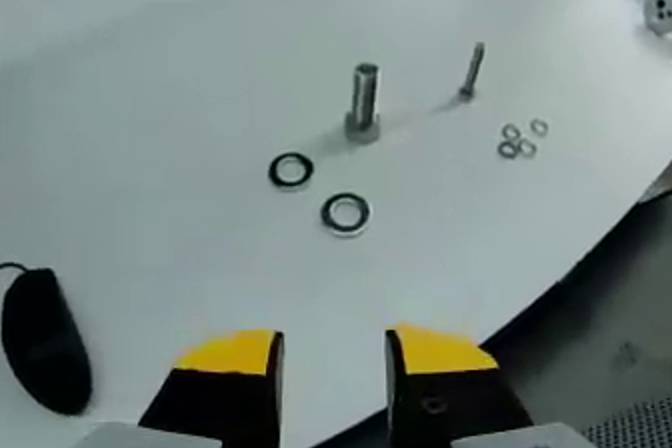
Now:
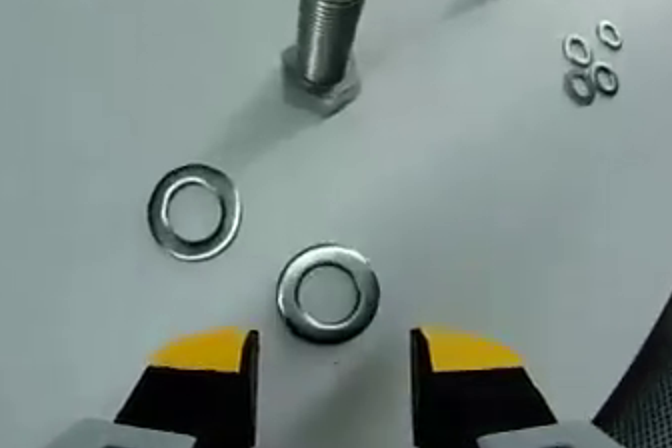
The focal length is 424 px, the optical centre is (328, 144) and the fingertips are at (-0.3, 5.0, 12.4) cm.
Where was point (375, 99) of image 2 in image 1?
[388, 142]
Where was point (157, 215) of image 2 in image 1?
[273, 170]
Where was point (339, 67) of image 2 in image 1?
[369, 118]
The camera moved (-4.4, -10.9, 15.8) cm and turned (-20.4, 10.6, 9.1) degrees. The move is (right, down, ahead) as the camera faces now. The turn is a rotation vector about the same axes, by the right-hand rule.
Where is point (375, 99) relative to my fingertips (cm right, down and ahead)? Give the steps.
Match in image 1: (388, 142)
Lens distortion: small
With the camera's turn undone = (388, 142) rotated by (20.4, -10.6, -9.1) degrees = (296, -19)
Parallax in y = -19 - 99 = -118 px
Pixels from centre = -19 - 144 = -163 px
Depth = (focal length × move down - pixels from centre × move ahead) / parallax = (424 × (-10.9) - (-163) × 15.8) / (-118) = (-4621.6 - (-2575.4)) / (-118) = -2046.2 / (-118) = 17.3 cm
Right of the camera = (x - centre x) × depth / focal length = (375 - 328) × 17.3 / 424 = 1.9 cm
Down from the camera = (y - centre y) × depth / focal length = (99 - 144) × 17.3 / 424 = -1.8 cm
Offset = (right, down, depth) - fingertips = (1.9, -1.8, 17.3) - (-0.3, 5.0, 12.4) = (2.2, -6.8, 4.9) cm
Between the fingers? no
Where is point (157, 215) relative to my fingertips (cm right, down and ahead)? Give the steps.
Match in image 1: (273, 170)
Lens distortion: small
With the camera's turn undone = (273, 170) rotated by (20.4, -10.6, -9.1) degrees = (178, 29)
Parallax in y = 29 - 215 = -186 px
Pixels from centre = 29 - 144 = -115 px
Depth = (focal length × move down - pixels from centre × move ahead) / parallax = (424 × (-10.9) - (-115) × 15.8) / (-186) = (-4621.6 - (-1817)) / (-186) = -2804.6 / (-186) = 15.1 cm
Right of the camera ≈ -6.6 cm
Down from the camera ≈ 2.7 cm
Offset = (right, down, depth) - fingertips = (-6.6, 2.7, 15.1) - (-0.3, 5.0, 12.4) = (-6.3, -2.3, 2.7) cm
Between the fingers? no
